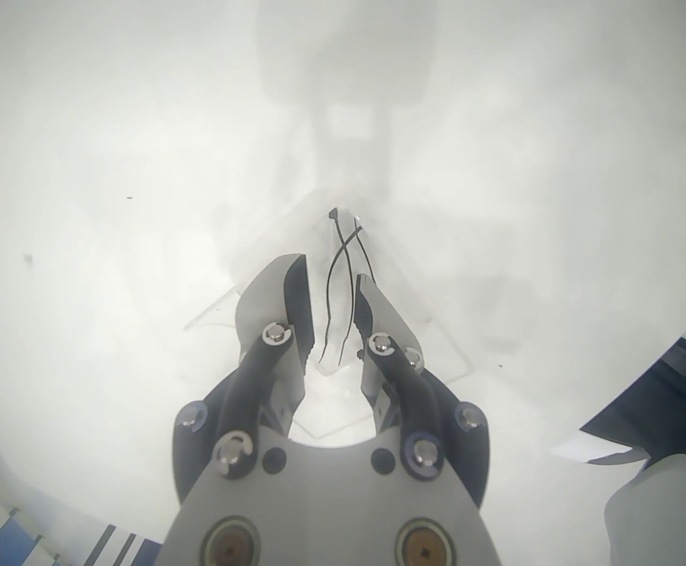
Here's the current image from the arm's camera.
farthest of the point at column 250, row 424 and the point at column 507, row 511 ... point at column 507, row 511
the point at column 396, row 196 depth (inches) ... 4.9
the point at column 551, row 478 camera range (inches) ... 7.2
